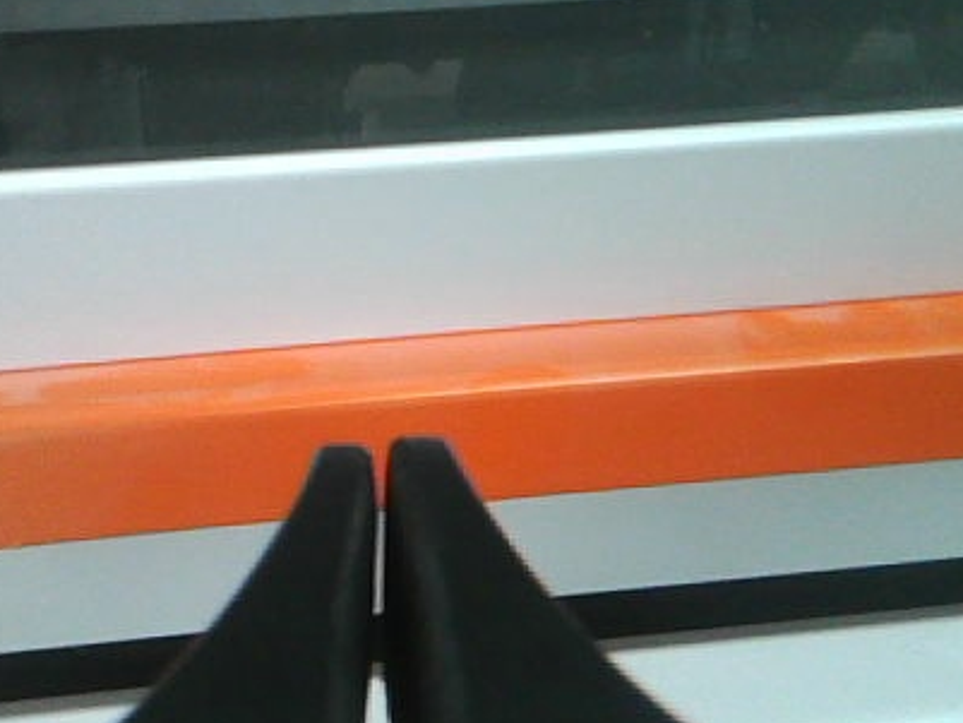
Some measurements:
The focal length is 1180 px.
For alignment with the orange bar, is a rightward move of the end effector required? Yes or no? No
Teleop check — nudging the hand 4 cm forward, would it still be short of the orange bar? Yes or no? Yes
